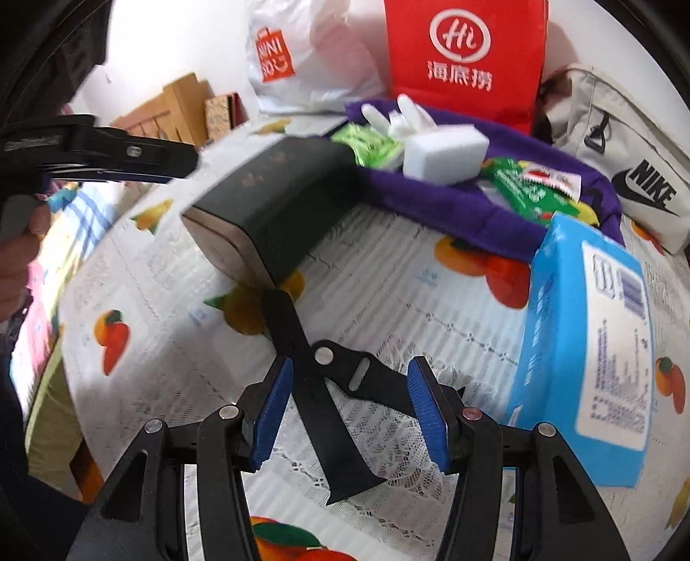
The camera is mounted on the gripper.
- Looking at this photo, what's the depth of the green tissue pack located at x=370, y=144?
[A] 21.7cm
[B] 12.3cm
- [A]
- From the camera, how far is the white sponge block located at x=444, y=153?
[A] 19.1cm
[B] 39.9cm
- [A]
- If you stretched a string from point x=376, y=486 straight to point x=446, y=204, how long would it be?
[A] 19.0cm
[B] 10.3cm
[C] 5.6cm
[D] 3.1cm
- [A]
- Can you tell me whether the purple towel located at x=453, y=202 or the dark green book located at x=276, y=199 is closer to the camera?
[A] the dark green book
[B] the purple towel
- [A]
- Give the depth of point x=572, y=296 relative to the camera.
[A] 9.9cm
[B] 25.0cm
[C] 15.8cm
[D] 6.3cm
- [A]
- What depth does the camera see point x=139, y=277 at?
[A] 55.3cm
[B] 21.3cm
[C] 34.3cm
- [B]
